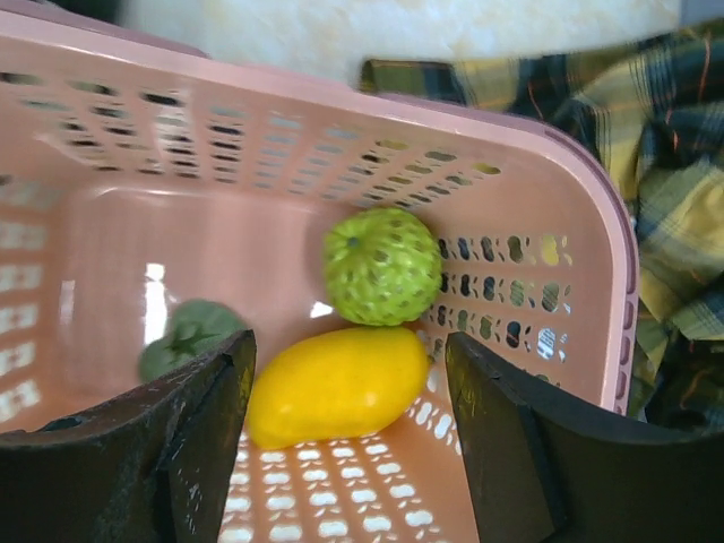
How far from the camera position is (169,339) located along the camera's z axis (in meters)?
0.29

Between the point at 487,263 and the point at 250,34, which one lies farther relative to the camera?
the point at 250,34

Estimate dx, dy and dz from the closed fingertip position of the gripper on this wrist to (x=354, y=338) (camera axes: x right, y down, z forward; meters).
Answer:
(-0.001, 0.020, 0.129)

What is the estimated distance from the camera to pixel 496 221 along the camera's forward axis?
0.24 m

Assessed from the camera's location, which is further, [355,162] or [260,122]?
[355,162]

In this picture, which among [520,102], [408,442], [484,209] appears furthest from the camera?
[520,102]

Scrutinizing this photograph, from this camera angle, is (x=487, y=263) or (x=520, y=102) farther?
(x=520, y=102)

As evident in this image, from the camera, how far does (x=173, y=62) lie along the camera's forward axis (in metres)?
0.13

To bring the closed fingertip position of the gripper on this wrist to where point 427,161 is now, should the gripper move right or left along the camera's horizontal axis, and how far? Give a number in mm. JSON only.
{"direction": "right", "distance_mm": 33}

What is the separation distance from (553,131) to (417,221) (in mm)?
106

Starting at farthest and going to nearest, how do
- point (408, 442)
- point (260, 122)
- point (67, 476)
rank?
point (408, 442) → point (260, 122) → point (67, 476)

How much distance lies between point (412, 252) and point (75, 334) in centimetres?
21.3

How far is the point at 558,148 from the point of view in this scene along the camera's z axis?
0.18 meters

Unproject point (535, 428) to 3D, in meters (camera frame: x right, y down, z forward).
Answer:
(0.031, 0.027, 0.078)

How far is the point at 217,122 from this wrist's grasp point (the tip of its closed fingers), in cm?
9.8

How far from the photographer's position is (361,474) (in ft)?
0.84

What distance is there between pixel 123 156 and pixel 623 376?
26.0 centimetres

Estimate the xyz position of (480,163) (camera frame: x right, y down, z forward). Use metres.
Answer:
(0.052, -0.049, 0.193)

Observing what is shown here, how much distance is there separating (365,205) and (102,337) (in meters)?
0.19

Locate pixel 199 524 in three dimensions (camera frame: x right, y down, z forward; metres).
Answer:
(-0.036, 0.055, 0.096)

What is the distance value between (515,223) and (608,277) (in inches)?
2.19

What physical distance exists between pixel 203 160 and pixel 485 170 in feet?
0.47

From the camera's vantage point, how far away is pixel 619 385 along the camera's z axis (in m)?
0.18

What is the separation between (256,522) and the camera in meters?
0.21

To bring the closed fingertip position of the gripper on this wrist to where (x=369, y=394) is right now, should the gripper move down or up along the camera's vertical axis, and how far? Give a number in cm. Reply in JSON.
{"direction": "down", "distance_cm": 5.2}

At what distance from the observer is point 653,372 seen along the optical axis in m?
0.38

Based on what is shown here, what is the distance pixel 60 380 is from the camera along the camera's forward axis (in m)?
0.27
